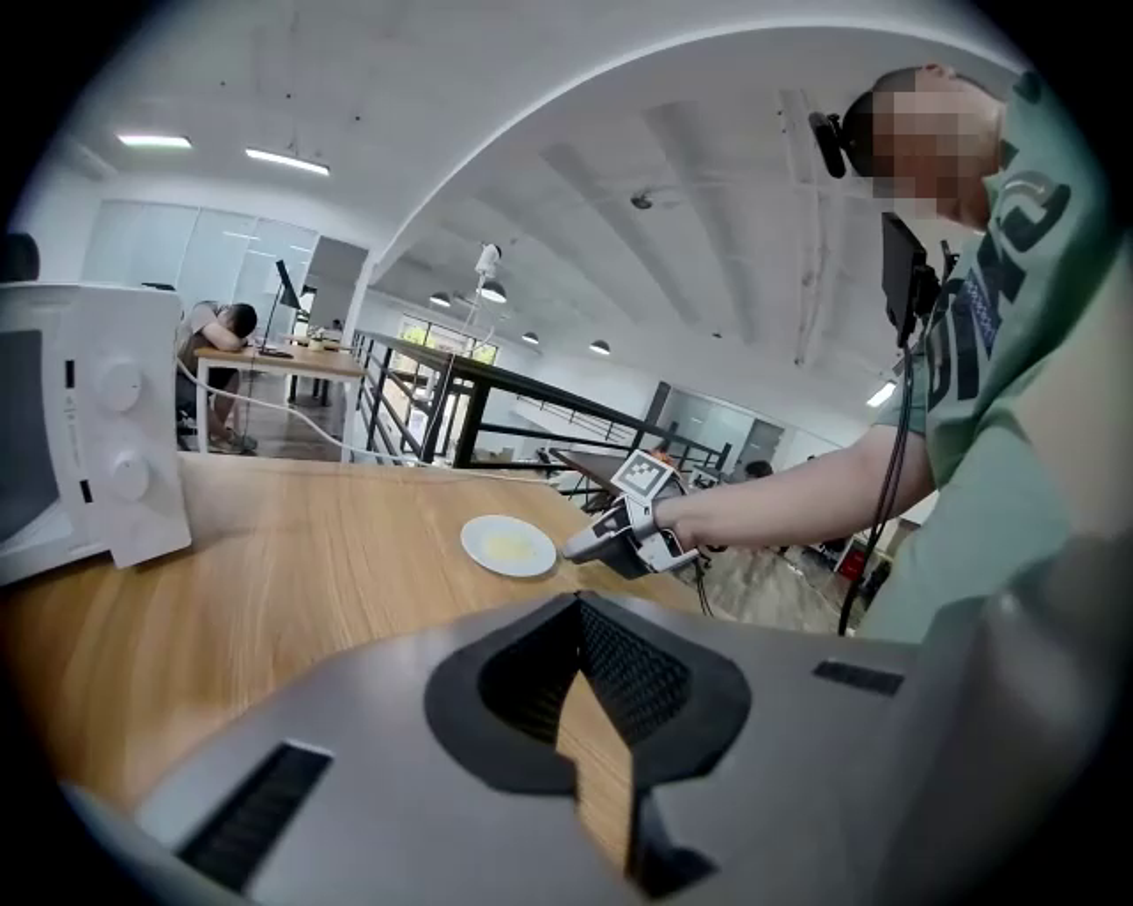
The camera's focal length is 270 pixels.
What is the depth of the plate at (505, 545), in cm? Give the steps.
Actual size ≈ 15.2 cm
Opposite edges: (462, 530), (554, 561)
Size in pixels = √((554 - 462)² + (561 - 530)²) = 97 px
Depth = focal length × actual size / size in pixels = 270 × 15.2 / 97 = 42.3 cm
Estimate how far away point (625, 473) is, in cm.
37.0
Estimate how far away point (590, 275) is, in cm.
465.1
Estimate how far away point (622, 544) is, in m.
0.37
